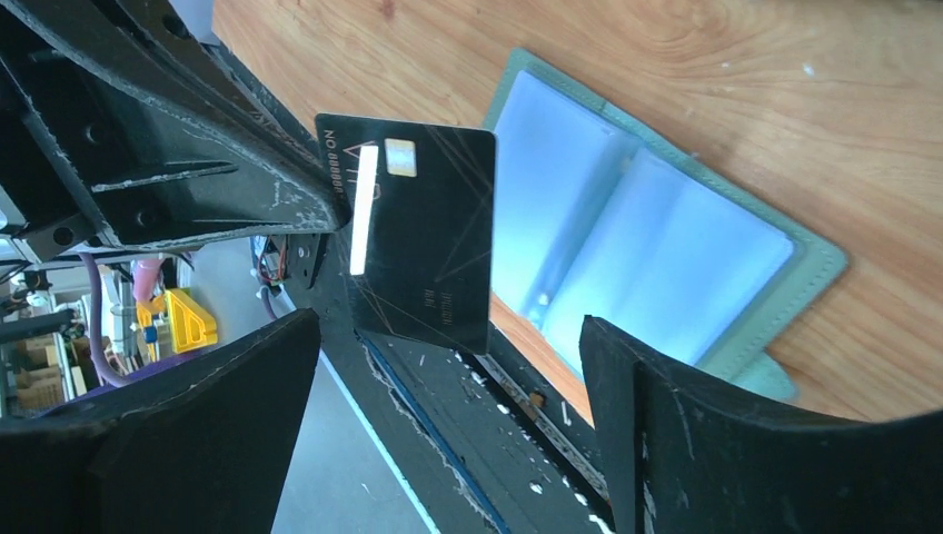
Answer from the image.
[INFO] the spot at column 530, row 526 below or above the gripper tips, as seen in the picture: below
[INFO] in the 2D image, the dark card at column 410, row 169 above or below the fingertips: above
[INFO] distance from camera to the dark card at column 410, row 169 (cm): 13.9
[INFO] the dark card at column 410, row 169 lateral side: left
